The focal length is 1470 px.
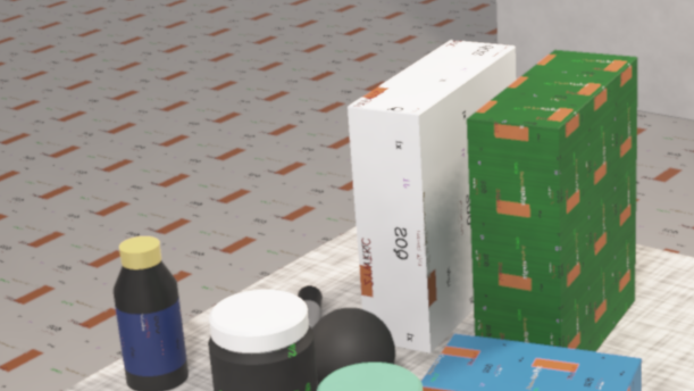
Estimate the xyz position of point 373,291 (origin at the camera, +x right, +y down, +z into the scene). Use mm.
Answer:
(20, 75, 1140)

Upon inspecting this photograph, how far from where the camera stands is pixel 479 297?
1.06 m

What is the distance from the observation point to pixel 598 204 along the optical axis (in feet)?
3.53

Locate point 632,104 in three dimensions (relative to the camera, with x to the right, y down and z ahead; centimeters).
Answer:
(21.7, -6.9, 111.6)

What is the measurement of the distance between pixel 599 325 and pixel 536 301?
9.8 centimetres

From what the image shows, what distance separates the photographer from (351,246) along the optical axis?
1.33 metres

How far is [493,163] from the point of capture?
101.5cm

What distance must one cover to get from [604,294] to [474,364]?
0.17 meters

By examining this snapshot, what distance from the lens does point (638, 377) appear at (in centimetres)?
97.8

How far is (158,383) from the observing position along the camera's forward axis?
1.10 m

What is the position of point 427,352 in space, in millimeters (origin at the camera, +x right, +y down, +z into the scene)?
(63, 122, 1136)

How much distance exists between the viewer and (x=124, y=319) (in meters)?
1.09

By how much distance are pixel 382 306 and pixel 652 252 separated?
0.906 feet

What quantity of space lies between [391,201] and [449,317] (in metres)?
0.12

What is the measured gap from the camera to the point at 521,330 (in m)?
1.05

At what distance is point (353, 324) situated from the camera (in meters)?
1.05
